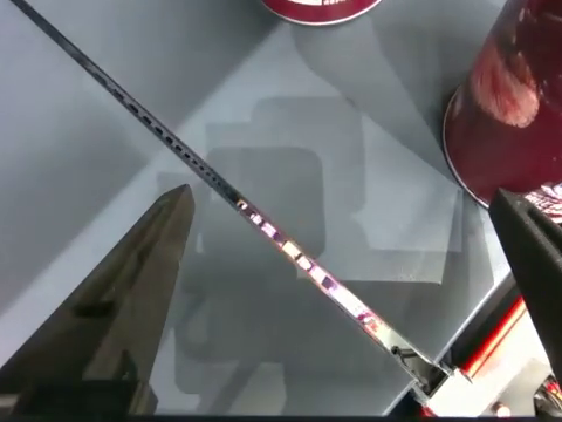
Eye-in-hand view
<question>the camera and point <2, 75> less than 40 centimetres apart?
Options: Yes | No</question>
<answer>Yes</answer>
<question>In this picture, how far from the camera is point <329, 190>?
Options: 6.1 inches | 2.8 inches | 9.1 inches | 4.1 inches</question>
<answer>6.1 inches</answer>
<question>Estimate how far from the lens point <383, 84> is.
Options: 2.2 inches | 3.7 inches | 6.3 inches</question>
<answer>6.3 inches</answer>
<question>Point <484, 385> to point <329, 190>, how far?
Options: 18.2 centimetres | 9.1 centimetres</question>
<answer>9.1 centimetres</answer>
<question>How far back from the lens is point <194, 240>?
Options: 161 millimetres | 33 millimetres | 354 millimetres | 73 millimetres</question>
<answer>161 millimetres</answer>
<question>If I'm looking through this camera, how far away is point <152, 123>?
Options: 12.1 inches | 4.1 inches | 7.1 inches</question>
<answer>7.1 inches</answer>
